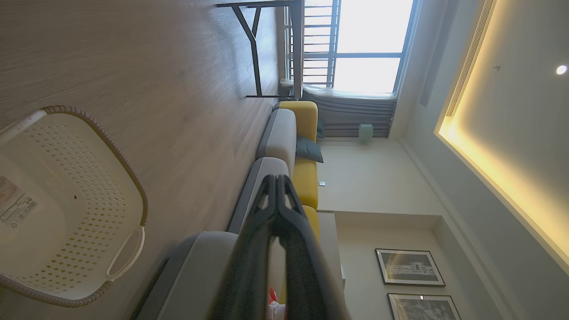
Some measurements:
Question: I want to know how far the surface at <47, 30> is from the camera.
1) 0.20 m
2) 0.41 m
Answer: 2)

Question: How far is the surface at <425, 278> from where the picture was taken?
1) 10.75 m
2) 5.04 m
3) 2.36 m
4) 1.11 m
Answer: 3)

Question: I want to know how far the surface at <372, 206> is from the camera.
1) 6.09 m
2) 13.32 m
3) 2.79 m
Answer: 3)

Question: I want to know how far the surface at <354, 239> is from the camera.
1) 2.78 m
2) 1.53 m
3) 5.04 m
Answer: 1)

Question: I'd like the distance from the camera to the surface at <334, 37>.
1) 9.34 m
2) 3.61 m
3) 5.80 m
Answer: 2)

